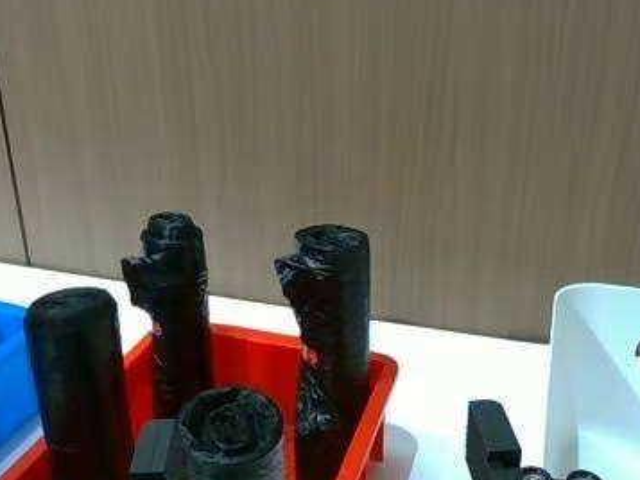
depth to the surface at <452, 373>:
58.0 centimetres.
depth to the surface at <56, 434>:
35.5 centimetres.
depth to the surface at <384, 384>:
44.3 centimetres.
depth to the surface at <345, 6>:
55.2 centimetres.
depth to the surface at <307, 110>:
59.5 centimetres.
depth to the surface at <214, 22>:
58.9 centimetres.
